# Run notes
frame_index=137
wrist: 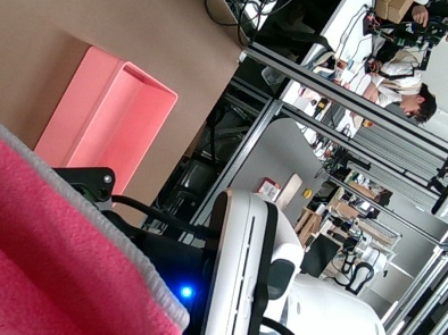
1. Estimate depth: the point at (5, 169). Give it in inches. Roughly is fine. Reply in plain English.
From the viewpoint of this photo, the point at (5, 169) is 7 inches away.
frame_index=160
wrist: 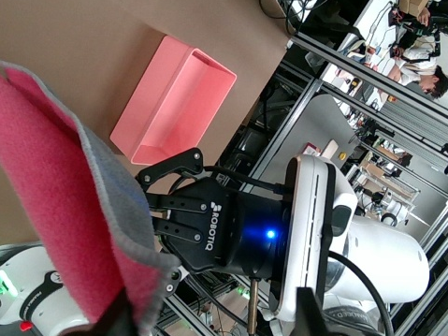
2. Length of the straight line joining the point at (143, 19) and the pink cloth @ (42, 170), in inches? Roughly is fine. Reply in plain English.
The straight-line distance between the point at (143, 19) and the pink cloth @ (42, 170) is 28 inches.
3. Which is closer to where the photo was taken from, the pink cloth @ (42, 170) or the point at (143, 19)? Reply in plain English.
The pink cloth @ (42, 170) and the point at (143, 19) differ in depth, and the closer of them is the pink cloth @ (42, 170).
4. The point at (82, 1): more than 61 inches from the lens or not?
No
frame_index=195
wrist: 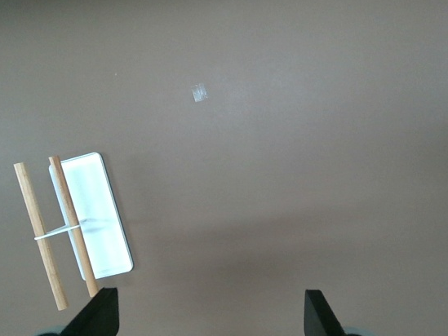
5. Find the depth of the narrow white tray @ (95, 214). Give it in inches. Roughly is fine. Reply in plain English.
The z-distance from the camera to the narrow white tray @ (95, 214) is 24 inches.
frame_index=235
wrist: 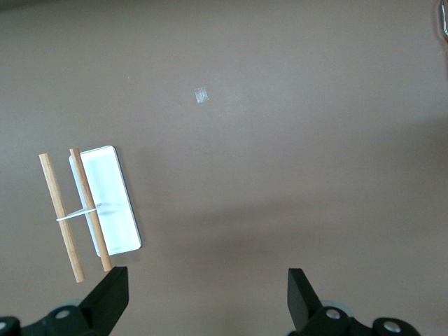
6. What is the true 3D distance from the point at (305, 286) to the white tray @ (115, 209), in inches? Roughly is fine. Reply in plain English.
The real-world distance between the point at (305, 286) and the white tray @ (115, 209) is approximately 22 inches.
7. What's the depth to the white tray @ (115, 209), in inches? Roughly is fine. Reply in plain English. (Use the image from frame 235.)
The camera depth at the white tray @ (115, 209) is 24 inches.
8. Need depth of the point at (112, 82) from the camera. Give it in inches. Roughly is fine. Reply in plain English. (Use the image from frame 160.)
The distance between the lens and the point at (112, 82) is 33 inches.
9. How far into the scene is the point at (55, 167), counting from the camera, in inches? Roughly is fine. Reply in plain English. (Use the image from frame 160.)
The camera depth at the point at (55, 167) is 7 inches.
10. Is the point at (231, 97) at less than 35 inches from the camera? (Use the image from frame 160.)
No
